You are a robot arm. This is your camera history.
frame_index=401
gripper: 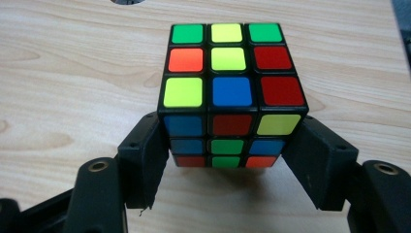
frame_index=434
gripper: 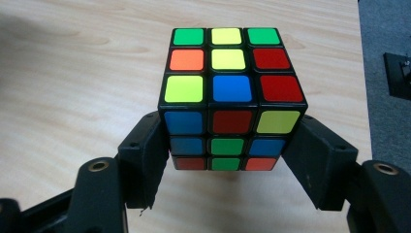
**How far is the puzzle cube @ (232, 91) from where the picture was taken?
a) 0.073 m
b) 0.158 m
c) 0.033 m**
a

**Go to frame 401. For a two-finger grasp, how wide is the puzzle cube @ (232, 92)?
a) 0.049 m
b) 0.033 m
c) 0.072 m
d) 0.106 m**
a

